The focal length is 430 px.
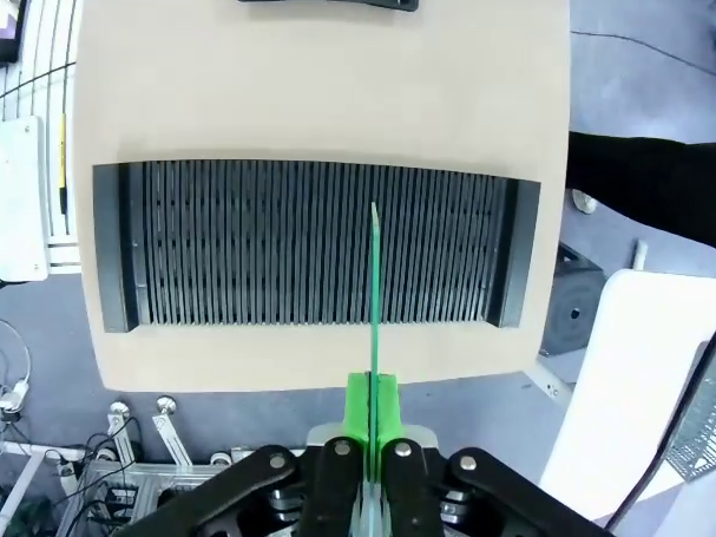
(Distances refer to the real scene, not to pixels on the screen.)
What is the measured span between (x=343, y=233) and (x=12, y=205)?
504 mm

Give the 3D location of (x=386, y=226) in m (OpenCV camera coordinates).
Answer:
(0.030, -0.046, 0.453)

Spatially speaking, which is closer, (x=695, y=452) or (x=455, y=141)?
(x=455, y=141)

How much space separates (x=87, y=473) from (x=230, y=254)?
4.661 ft

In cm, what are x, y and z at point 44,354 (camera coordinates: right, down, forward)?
(-119.3, 31.2, 126.7)

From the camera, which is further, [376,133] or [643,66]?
[643,66]

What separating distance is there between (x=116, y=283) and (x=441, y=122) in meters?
0.39

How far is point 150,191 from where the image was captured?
39.3cm

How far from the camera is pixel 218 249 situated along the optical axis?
425mm

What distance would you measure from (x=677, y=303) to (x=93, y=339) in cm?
92.5

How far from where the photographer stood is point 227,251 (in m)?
0.43

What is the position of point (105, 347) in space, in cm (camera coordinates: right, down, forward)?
(-30.8, 9.3, 44.6)

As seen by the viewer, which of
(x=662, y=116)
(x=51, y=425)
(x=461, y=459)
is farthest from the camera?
(x=662, y=116)

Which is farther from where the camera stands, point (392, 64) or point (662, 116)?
point (662, 116)

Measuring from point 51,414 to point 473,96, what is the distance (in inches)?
71.54

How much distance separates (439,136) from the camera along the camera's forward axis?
0.46 metres

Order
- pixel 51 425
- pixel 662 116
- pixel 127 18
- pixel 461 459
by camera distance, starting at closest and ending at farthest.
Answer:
pixel 461 459 → pixel 127 18 → pixel 51 425 → pixel 662 116

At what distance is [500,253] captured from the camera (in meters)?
0.48

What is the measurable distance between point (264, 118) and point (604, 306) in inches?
21.67

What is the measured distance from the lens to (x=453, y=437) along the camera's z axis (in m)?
1.71

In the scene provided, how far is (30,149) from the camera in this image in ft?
1.54

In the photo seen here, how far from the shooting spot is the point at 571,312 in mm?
1146

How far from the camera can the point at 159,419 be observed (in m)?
1.33
